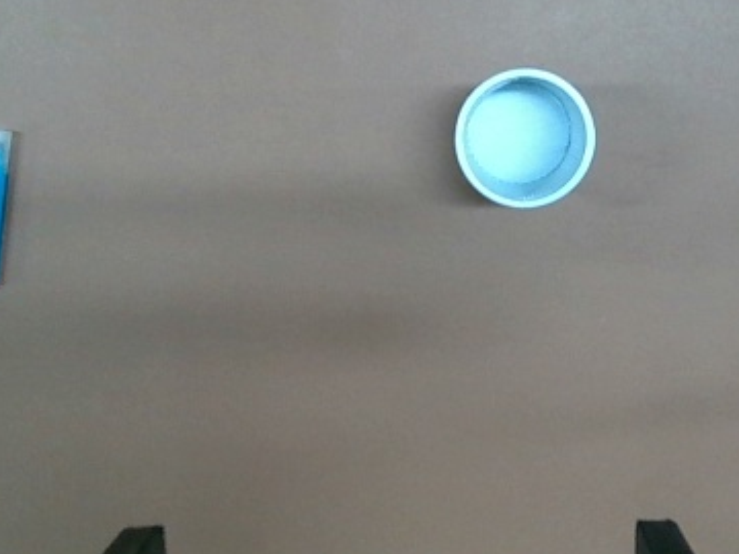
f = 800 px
The blue cup at (524, 138) is at a depth of 58.6 cm.
The distance from the camera to the surface at (542, 273) is 61.9 cm.
The distance between the lens and the surface at (74, 140) is 64.6 cm.
The Euclidean distance from the surface at (565, 308) to the blue cup at (524, 138) measures 14.0 cm.
The distance between the camera and the surface at (565, 308) comes out to 62.3 cm.
The distance between the lens and the surface at (653, 58) is 56.7 cm.
The distance of the surface at (384, 304) from the surface at (436, 179) is about 10.9 cm.
